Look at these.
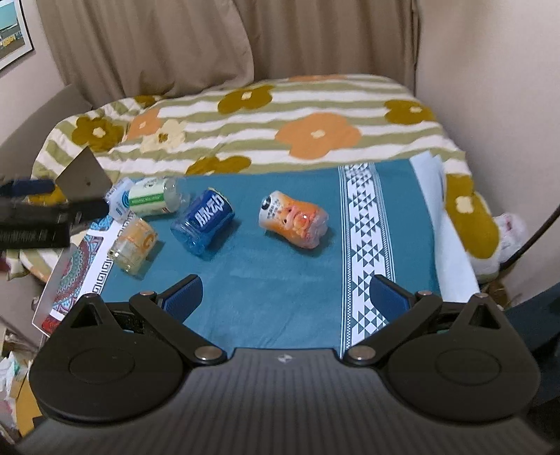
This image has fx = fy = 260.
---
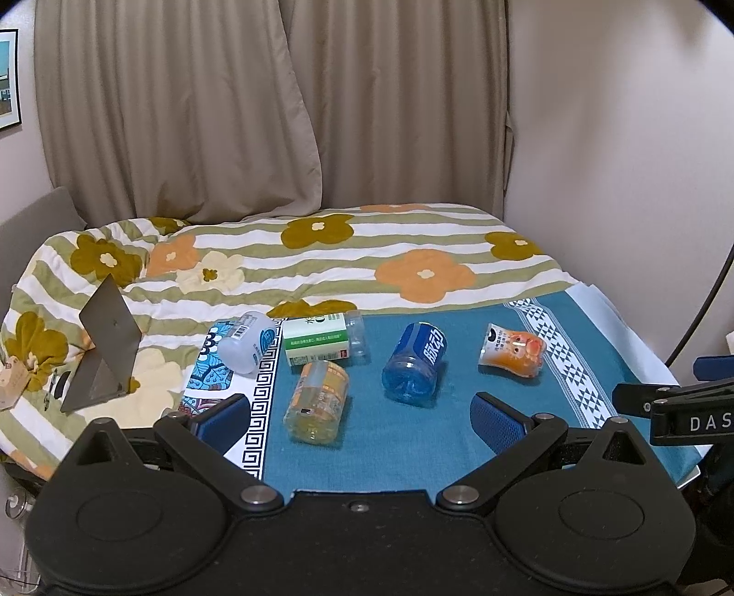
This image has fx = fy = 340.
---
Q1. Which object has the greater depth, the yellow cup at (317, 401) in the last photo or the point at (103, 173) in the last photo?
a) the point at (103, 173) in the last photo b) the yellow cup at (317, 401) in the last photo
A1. a

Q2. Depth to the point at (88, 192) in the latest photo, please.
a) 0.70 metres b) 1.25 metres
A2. b

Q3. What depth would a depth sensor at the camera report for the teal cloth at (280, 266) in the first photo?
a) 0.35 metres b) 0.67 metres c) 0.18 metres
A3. a

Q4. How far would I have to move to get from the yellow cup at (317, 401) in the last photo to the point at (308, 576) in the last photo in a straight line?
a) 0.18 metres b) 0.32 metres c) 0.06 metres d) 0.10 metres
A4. b

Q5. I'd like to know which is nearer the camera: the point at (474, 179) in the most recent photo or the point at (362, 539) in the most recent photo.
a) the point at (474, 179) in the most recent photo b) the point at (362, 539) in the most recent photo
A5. b

